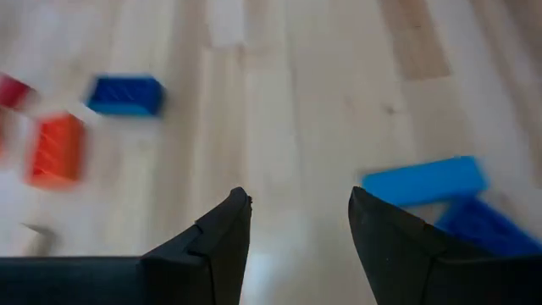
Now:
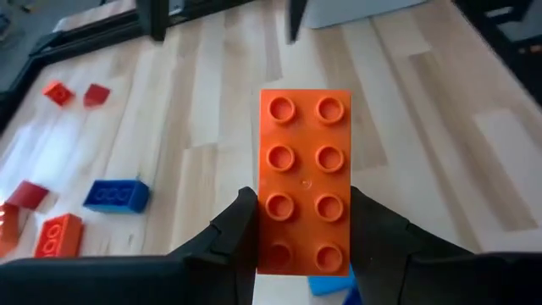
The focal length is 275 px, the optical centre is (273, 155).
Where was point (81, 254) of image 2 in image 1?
[87, 160]
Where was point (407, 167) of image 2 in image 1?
[473, 79]
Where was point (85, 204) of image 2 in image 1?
[88, 103]
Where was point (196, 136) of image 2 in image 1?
[218, 34]
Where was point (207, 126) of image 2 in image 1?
[231, 23]
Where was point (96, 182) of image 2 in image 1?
[100, 79]
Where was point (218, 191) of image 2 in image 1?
[249, 96]
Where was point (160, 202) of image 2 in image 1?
[178, 105]
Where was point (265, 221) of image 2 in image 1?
moved
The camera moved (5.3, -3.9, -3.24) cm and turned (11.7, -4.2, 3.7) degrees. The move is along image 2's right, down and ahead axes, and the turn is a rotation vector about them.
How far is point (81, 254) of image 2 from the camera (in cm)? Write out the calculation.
Match in image 1: (87, 160)
Lens distortion: small
Without the rotation = (87, 160) rotated by (-11.7, 4.2, -3.7) degrees = (113, 227)
Disparity in x = 113 - 81 = 32 px
Pixels from centre = 113 - 273 = -160 px
Depth = (focal length * move right - pixels from centre * move ahead) / disparity = (275 * 5.3 - (-160) * (-3.24)) / 32 = (1457.5 - 518.4) / 32 = 939.1 / 32 = 29.3 cm
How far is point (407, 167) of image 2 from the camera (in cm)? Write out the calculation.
Match in image 1: (473, 79)
Lens distortion: small
Without the rotation = (473, 79) rotated by (-11.7, 4.2, -3.7) degrees = (493, 121)
Disparity in x = 493 - 407 = 86 px
Pixels from centre = 493 - 273 = 220 px
Depth = (focal length * move right - pixels from centre * move ahead) / disparity = (275 * 5.3 - 220 * (-3.24)) / 86 = (1457.5 - (-712.8)) / 86 = 2170.3 / 86 = 25.2 cm
